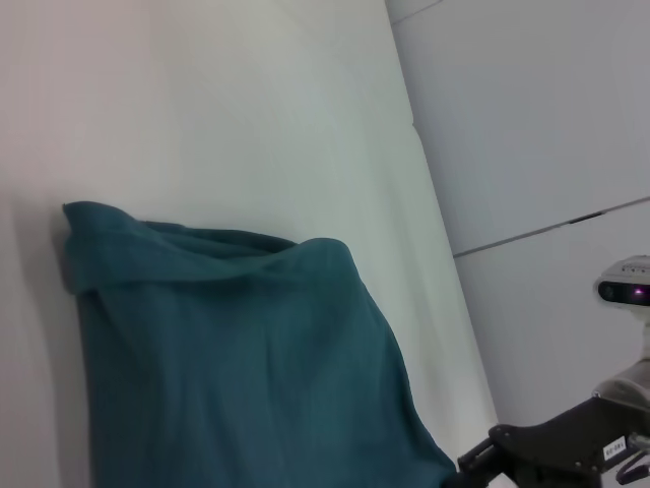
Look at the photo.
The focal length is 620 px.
> Compute the depth of the spot at (576, 353) in camera coordinates. Report lengths in m.
Approximately 0.834 meters
> Can you tell me whether the spot at (594, 363) or the spot at (268, 155) is closer to the camera?
The spot at (268, 155)
> dist the spot at (594, 363) to the spot at (575, 204) (m)?
Approximately 0.212 meters
